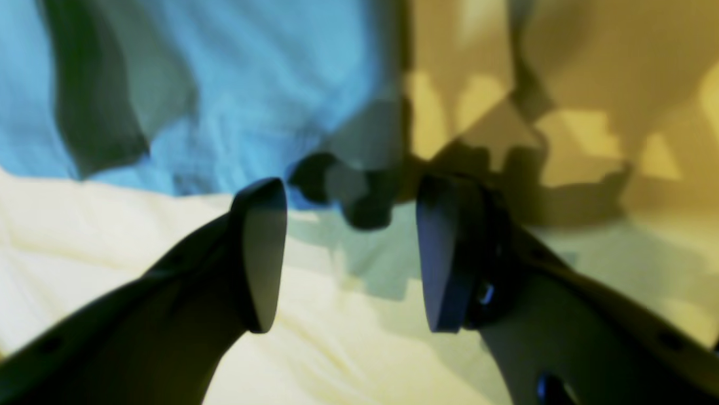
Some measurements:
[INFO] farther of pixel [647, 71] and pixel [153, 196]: pixel [153, 196]
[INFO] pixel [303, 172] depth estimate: 0.13m
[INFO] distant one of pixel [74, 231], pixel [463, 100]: pixel [74, 231]
